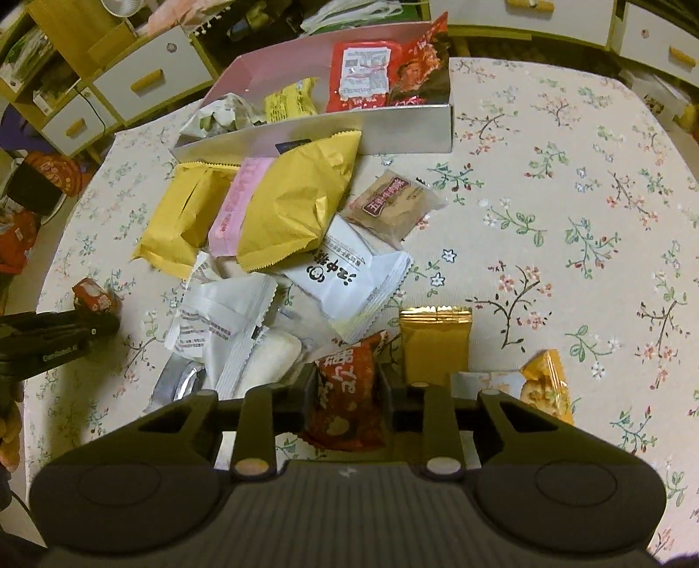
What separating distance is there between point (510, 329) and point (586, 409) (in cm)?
6.8

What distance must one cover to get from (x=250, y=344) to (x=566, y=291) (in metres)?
0.195

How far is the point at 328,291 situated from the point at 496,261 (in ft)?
0.342

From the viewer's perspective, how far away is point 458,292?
0.603ft

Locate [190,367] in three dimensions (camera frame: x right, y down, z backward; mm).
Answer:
(-103, 46, -192)

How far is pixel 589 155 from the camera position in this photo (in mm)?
199

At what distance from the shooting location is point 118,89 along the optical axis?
616 mm

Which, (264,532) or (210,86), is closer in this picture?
(264,532)

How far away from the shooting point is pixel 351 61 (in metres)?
0.290

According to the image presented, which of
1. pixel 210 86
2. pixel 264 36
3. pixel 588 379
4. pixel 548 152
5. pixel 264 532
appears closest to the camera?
pixel 264 532

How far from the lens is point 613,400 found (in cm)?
13.4

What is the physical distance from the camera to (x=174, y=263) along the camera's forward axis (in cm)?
22.4

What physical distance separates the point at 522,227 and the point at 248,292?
7.15 inches

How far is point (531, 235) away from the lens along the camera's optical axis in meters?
0.186

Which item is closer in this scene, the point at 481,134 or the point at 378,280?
the point at 378,280

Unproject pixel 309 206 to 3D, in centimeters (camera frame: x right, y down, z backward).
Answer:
(-2.2, -5.3, -18.6)

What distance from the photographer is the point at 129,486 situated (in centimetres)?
4.2

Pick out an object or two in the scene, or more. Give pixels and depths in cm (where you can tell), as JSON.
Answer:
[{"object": "brown biscuit pack", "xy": [393, 205], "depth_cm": 19.3}, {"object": "gold packet", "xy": [437, 345], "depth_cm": 16.8}, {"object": "red snack pouch", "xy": [345, 393], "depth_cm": 12.4}, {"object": "pink box", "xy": [305, 140]}, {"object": "pink bar", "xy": [231, 209], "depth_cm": 22.5}]
